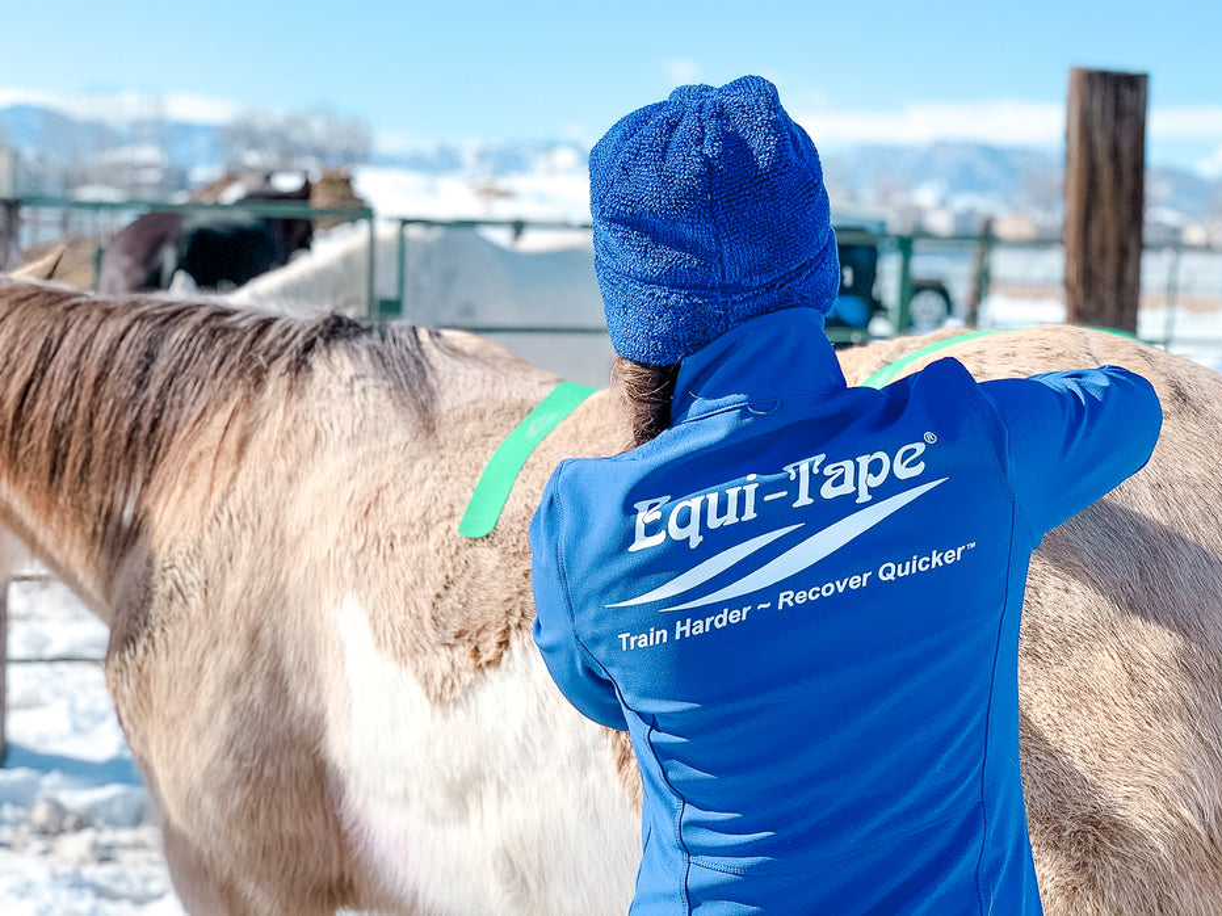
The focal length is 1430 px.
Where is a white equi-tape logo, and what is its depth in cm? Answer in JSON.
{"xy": [777, 564], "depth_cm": 138.9}
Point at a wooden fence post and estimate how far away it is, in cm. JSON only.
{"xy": [1103, 197], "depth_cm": 363.7}
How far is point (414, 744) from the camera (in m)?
2.137
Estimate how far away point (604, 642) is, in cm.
141.9
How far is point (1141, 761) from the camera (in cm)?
172.1
